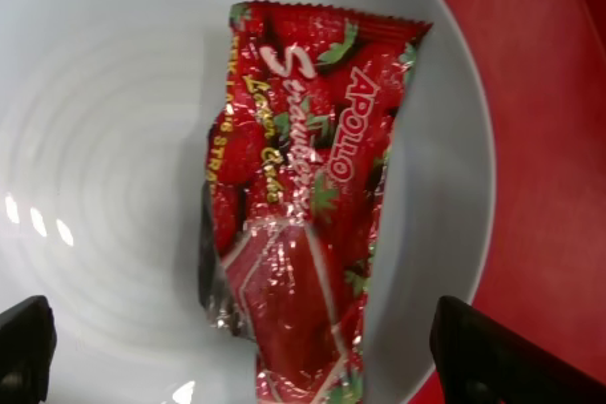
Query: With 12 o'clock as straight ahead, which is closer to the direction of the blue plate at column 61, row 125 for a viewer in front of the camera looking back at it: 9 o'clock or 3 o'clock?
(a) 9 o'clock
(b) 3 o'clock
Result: b
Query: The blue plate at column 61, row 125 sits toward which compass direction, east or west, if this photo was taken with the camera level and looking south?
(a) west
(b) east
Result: b
